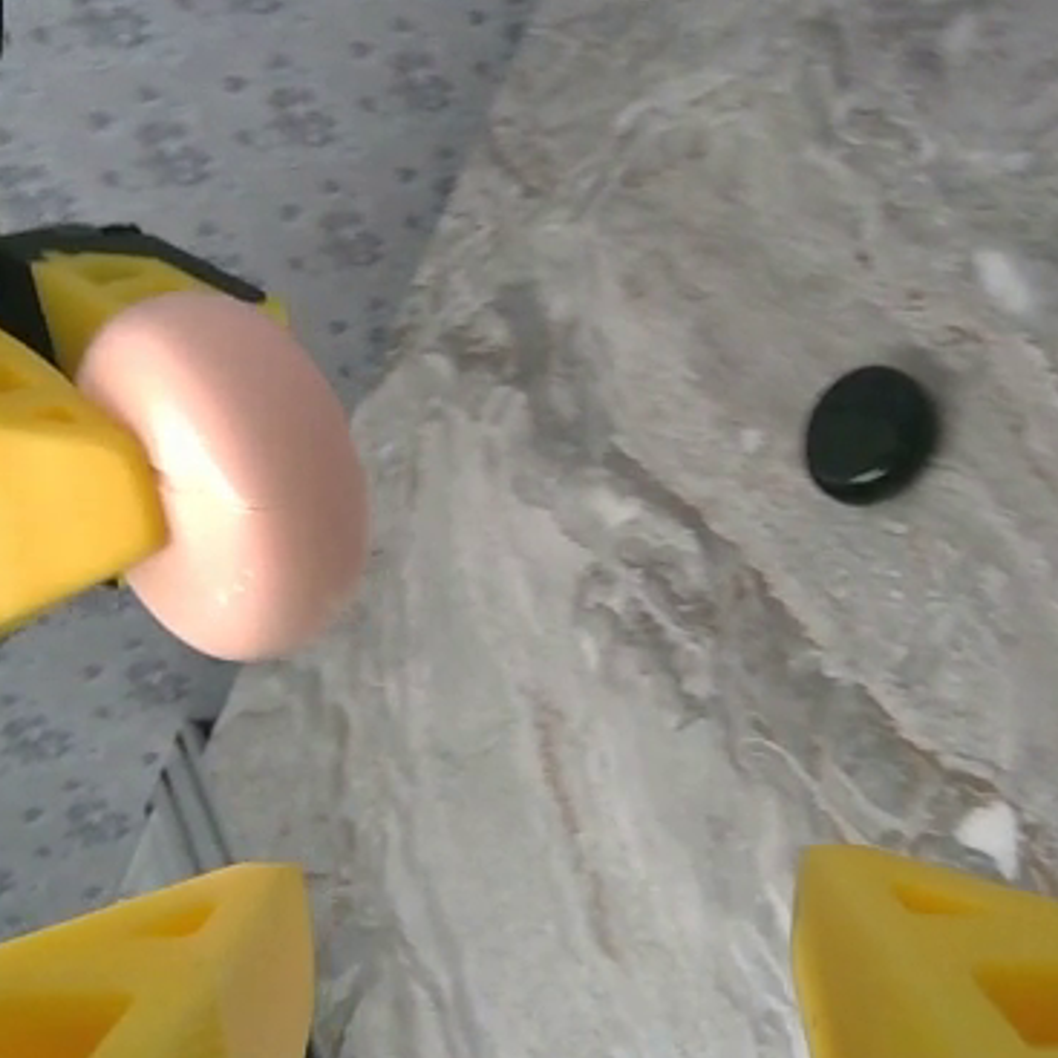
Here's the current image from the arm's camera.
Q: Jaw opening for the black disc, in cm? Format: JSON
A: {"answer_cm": 4.7}
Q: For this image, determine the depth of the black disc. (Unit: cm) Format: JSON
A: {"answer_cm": 37.5}
